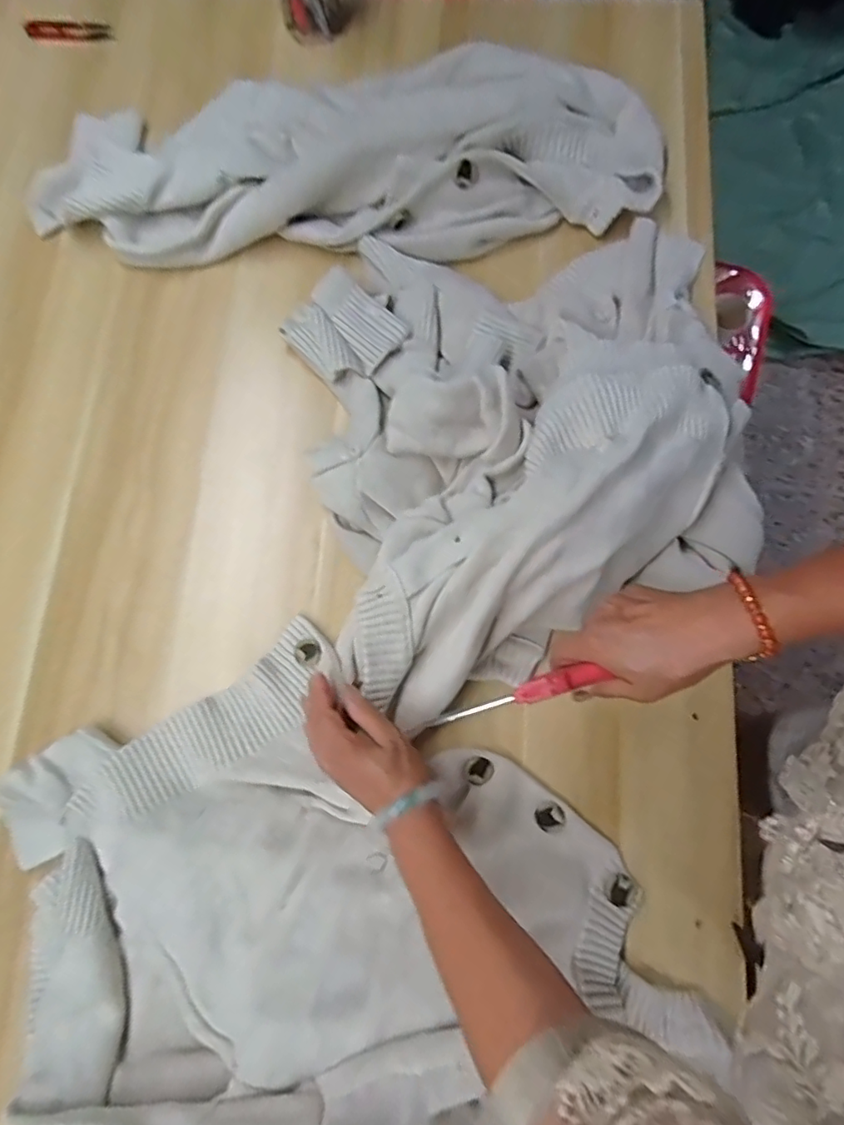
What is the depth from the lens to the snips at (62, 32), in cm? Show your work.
Edges: (24, 31), (112, 31)
Actual size parallel to the image plane ~ 11.7 cm
Size in pixels = 112 - 24 = 88 px
Focal length ~ 570 px
Depth = focal length * actual size / size in pixels = 570 * 11.7 / 88 = 75.8 cm
